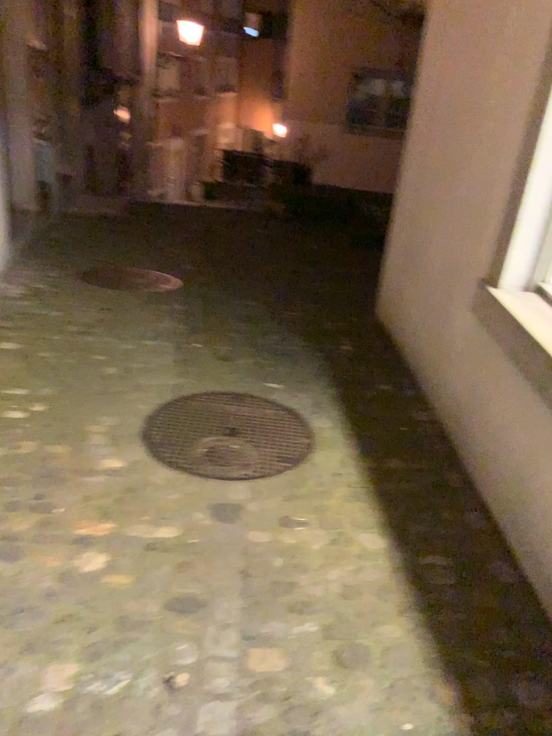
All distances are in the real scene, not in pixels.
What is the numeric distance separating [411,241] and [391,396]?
793mm

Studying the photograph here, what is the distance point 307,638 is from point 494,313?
1156mm

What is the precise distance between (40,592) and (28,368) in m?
1.46

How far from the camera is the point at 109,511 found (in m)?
1.96

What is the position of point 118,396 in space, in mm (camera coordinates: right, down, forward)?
(-692, 162, 2688)

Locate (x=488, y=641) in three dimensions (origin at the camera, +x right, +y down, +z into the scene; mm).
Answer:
(565, 743, 1611)

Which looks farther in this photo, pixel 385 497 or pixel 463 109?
pixel 463 109

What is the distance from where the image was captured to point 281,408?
2766 millimetres

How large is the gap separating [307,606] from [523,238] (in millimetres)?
1269

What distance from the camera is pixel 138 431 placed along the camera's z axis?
2441 millimetres

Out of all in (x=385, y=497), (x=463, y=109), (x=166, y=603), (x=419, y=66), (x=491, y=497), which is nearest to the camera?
(x=166, y=603)

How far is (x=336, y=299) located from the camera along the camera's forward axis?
15.0ft

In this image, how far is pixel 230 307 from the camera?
13.3 ft

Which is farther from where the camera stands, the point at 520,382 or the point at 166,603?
the point at 520,382

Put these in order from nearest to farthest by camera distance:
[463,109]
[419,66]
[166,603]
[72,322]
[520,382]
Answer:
[166,603], [520,382], [463,109], [419,66], [72,322]

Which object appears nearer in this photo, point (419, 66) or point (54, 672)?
point (54, 672)

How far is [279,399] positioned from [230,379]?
0.96ft

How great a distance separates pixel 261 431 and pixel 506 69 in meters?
1.62

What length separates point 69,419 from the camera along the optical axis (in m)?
2.46

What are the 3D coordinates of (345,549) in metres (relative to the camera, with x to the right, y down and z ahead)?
(0.22, 0.59, 1.90)

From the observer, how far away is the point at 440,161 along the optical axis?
108 inches

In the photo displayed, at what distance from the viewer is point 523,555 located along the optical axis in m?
1.77

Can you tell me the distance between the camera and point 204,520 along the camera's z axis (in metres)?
1.98
